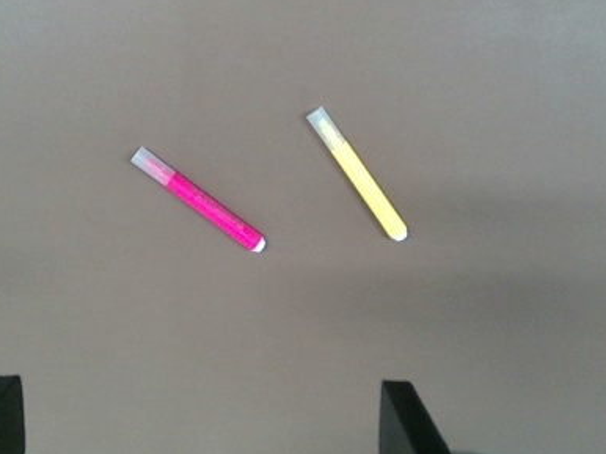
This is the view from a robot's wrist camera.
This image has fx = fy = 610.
To be aimed dead at the yellow pen at (x=343, y=151), I should move in my camera view up.
The hand-frame displacement from the fingertips to the magenta-pink pen at (x=175, y=183) is 5 cm to the left, 1 cm up and 35 cm forward.
Ignoring sideways offset, the yellow pen at (x=343, y=151) is ahead of the fingertips along the tool axis by 34 cm.
Measured left/right from the fingertips, the yellow pen at (x=343, y=151) sits 9 cm to the right.
